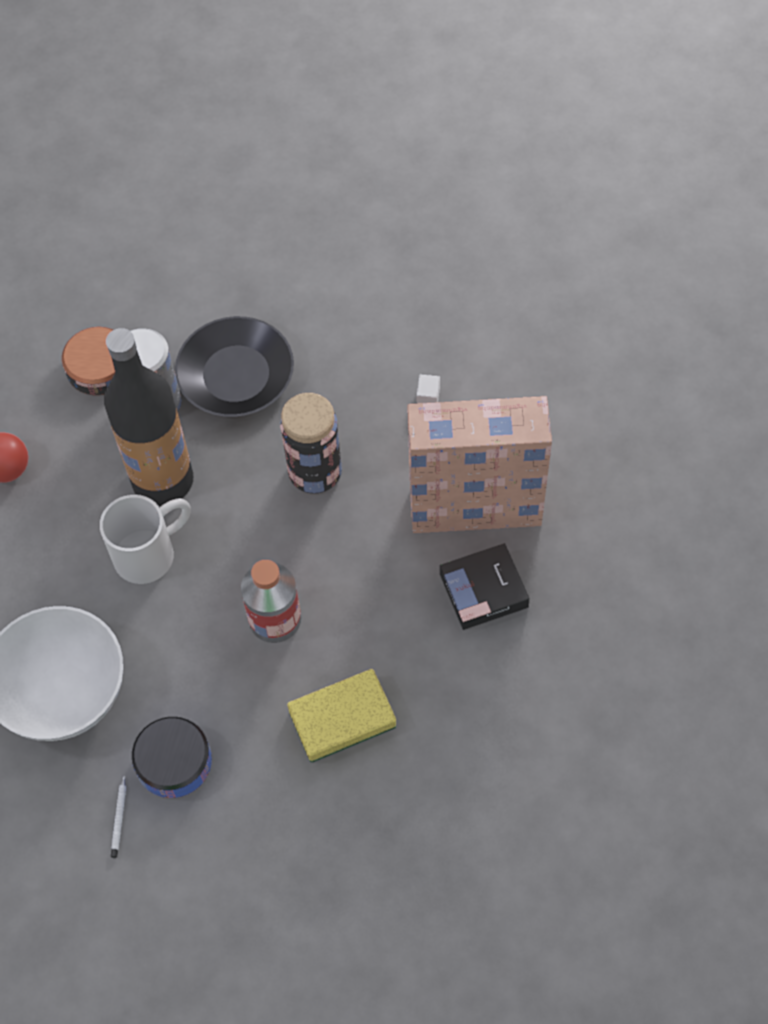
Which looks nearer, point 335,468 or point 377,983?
point 377,983

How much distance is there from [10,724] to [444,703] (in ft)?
1.579

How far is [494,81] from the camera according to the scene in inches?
89.16

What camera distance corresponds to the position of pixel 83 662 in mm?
1869

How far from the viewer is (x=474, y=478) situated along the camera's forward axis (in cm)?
182.9

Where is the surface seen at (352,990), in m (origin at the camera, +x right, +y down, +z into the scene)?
(-0.033, 0.496, 1.695)

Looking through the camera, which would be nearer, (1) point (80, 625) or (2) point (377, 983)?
(2) point (377, 983)

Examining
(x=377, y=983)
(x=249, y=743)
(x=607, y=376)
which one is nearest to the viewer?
(x=377, y=983)

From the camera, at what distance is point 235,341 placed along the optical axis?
2068 mm

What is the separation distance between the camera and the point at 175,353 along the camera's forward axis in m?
2.069

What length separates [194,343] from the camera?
2055 mm

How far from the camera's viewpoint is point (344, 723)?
71.05 inches

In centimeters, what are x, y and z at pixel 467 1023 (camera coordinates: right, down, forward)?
(8.6, 52.4, 167.6)

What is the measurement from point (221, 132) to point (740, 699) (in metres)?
1.040

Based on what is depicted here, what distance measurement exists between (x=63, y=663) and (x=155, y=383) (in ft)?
1.129

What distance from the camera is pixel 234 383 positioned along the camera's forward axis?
80.36 inches

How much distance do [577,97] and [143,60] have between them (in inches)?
24.03
